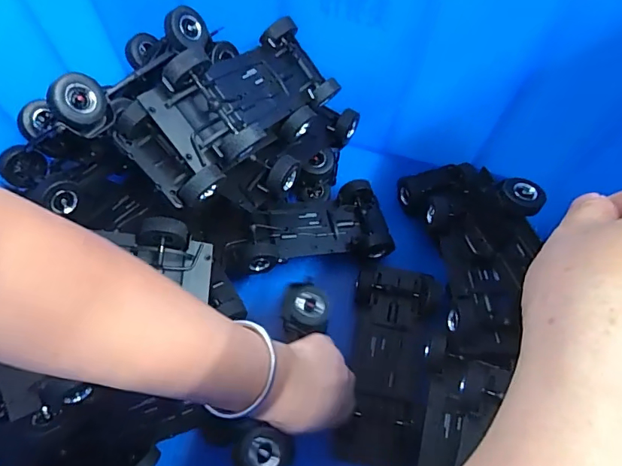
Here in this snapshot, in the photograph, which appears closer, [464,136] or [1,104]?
[1,104]

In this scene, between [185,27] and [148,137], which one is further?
[185,27]

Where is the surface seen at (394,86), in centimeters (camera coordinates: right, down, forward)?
(9.0, -15.7, 49.2)

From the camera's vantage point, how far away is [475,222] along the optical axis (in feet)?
1.485

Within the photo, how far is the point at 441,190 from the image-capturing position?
0.497 m

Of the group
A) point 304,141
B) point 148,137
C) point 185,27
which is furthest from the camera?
point 304,141

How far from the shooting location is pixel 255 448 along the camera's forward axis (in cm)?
36.7

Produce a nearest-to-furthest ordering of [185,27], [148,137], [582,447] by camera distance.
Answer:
[582,447] < [148,137] < [185,27]

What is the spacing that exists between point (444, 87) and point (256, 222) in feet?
0.779

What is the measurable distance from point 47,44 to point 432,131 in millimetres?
404

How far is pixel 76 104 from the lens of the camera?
335 mm

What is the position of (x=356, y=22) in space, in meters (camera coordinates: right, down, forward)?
(0.044, -0.204, 0.443)

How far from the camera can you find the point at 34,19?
1.390 ft

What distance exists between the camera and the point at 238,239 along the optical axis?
47.3 cm

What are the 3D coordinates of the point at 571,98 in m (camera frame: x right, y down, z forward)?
(0.238, -0.124, 0.419)

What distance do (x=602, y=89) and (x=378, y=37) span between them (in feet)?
0.674

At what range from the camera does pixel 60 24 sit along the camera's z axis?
0.445m

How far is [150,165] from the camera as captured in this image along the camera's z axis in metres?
0.363

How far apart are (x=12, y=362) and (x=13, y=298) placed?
0.043m

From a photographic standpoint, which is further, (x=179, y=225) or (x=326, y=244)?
(x=326, y=244)

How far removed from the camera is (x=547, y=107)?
17.19 inches

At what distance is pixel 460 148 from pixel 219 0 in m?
0.304

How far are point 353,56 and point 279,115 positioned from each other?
0.116 meters
